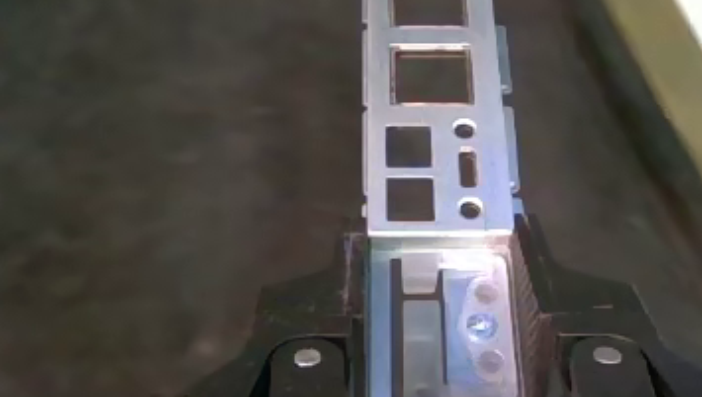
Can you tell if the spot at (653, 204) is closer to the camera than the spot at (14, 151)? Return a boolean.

False

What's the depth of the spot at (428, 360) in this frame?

The spot at (428, 360) sits 15.0 centimeters from the camera.

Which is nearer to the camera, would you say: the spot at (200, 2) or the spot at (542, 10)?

Of the two, the spot at (200, 2) and the spot at (542, 10), the one nearest the camera is the spot at (200, 2).

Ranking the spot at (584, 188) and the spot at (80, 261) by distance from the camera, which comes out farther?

Seen from the camera, of the spot at (584, 188) and the spot at (80, 261) the further one is the spot at (584, 188).

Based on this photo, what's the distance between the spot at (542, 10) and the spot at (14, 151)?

Straight-line distance, the spot at (542, 10) to the spot at (14, 151): 20.5 centimeters.

